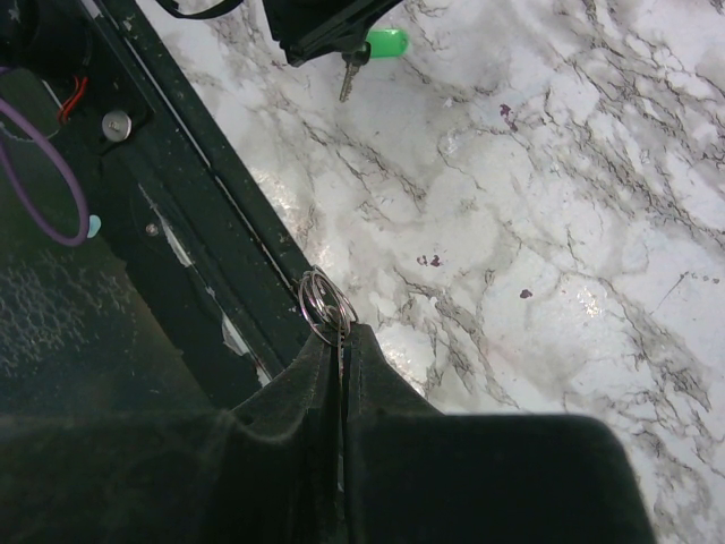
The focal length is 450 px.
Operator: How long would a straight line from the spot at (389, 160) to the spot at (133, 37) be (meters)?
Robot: 0.272 meters or so.
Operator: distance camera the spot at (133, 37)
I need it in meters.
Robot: 0.413 meters from the camera.
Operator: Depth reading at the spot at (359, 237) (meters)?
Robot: I'd say 0.388 meters.
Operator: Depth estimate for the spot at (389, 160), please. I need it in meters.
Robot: About 0.380 meters from the camera.
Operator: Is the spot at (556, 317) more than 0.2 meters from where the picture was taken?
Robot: yep
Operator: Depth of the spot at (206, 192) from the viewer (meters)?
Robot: It's 0.410 meters away.
